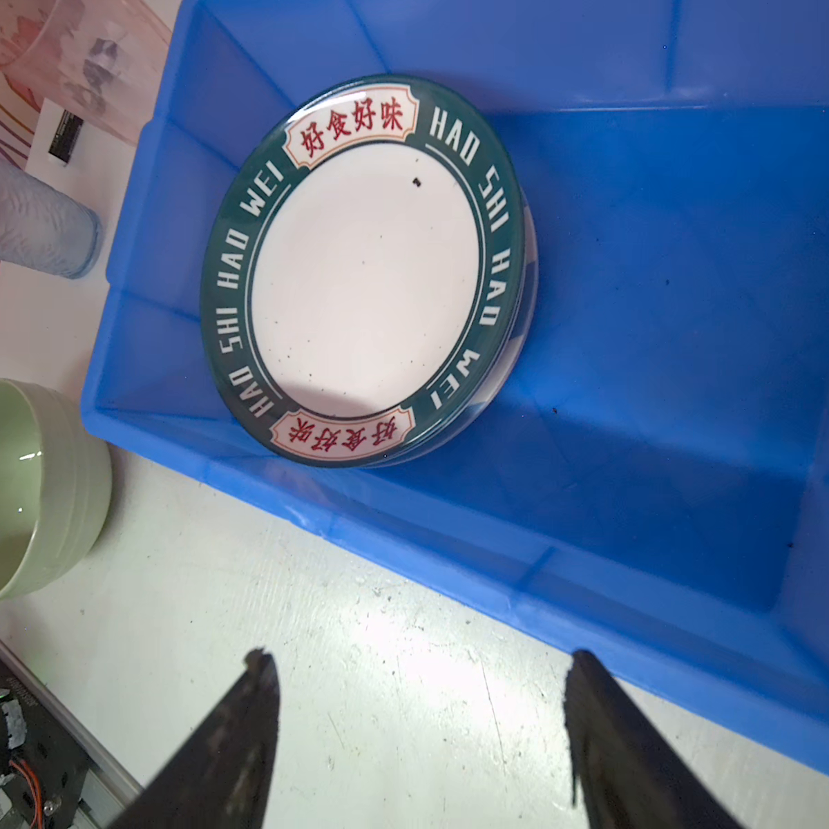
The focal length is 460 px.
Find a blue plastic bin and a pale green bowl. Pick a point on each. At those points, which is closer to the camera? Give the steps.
Blue plastic bin: pixel (728, 496), depth ~ 20.7 cm
Pale green bowl: pixel (23, 468), depth ~ 41.5 cm
Comparison: 20.7 < 41.5
Closer to the camera: blue plastic bin
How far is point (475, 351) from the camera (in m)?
0.220
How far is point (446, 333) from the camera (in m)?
0.240
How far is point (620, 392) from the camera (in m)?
0.231
